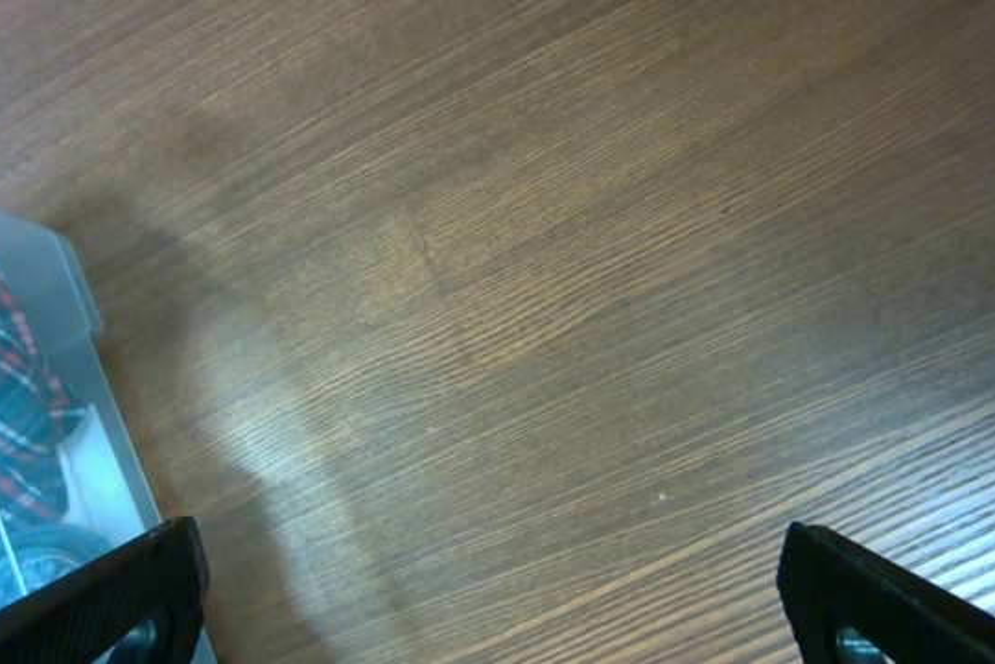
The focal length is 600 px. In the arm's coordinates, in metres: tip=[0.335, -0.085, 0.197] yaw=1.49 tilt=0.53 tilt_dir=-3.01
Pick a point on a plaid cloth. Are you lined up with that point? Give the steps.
Plaid cloth: pixel (23, 412)
Spot straight below the gripper: (559, 435)
Error right in the picture ≈ -0.250 m
Error up in the picture ≈ 0.011 m
Picture right, in the arm's axes = (cos(yaw), sin(yaw)) = (cos(1.49), sin(1.49)) = (0.081, 0.997)
Picture up, in the arm's axes = (-sin(yaw), cos(yaw)) = (-0.997, 0.081)
Move = error right × picture right + error up × picture up = -0.250 × (0.081, 0.997) + 0.011 × (-0.997, 0.081) = (-0.031, -0.248) m
Goal = tip + move = (0.335, -0.085) + (-0.031, -0.248) = (0.304, -0.333) m
Distance to move = √((-0.031)² + (-0.248)²) = 0.250 m
Lined up (within 0.02 m)? 0.250 ≥ 0.02, so no
